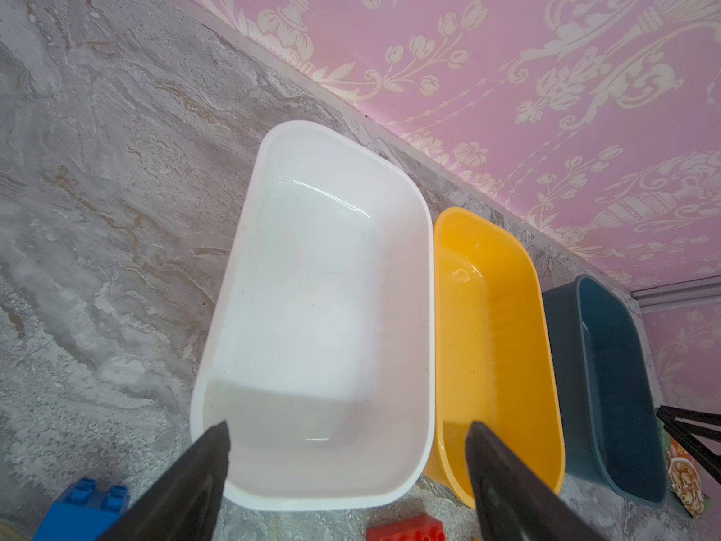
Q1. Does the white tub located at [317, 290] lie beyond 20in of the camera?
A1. Nope

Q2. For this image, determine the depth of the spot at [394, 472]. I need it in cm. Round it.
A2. About 21cm from the camera.

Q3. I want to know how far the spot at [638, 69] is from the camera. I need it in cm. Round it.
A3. Its depth is about 32cm.

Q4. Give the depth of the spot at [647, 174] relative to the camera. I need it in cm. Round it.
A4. 43cm.

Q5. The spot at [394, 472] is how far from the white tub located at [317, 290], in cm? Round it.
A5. The distance is about 14cm.

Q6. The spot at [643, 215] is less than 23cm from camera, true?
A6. Nope

